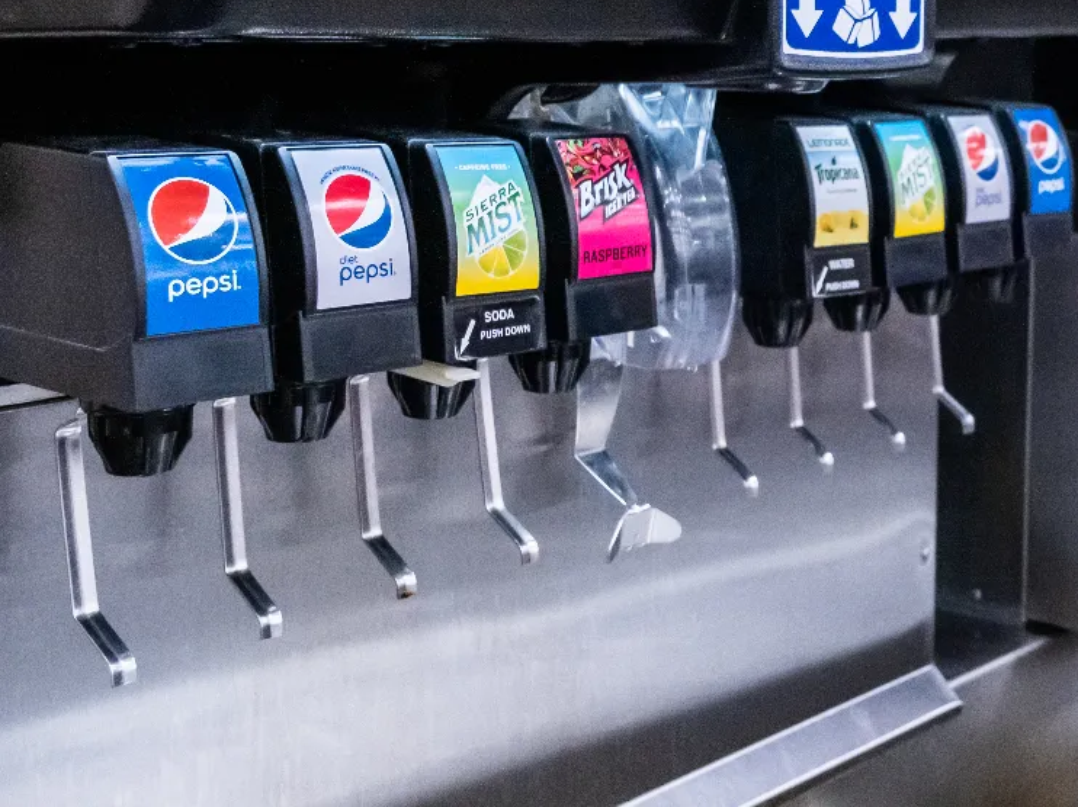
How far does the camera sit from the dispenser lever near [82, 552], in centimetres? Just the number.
116.6
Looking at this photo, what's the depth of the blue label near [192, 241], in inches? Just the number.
41.1
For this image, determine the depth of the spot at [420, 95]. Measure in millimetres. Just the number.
1273
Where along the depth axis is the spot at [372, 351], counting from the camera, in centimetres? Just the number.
109.5
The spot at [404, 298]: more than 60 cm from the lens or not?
yes
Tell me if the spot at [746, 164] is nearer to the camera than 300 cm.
yes
